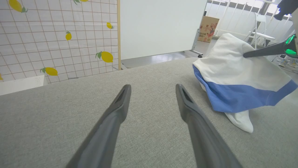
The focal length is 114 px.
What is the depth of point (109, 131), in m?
0.067
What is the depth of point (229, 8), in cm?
264.8
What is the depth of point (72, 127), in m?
0.181
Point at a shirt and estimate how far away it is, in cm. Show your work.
Location: (233, 67)
Edge pixels: (210, 50), (264, 106)
Size in the image = sqrt((264 - 210)^2 + (106 - 50)^2) = 78 px
Physical size ≈ 17.6 cm
Depth = focal length * physical size / size in the image = 114 * 17.6 / 78 = 25.7 cm
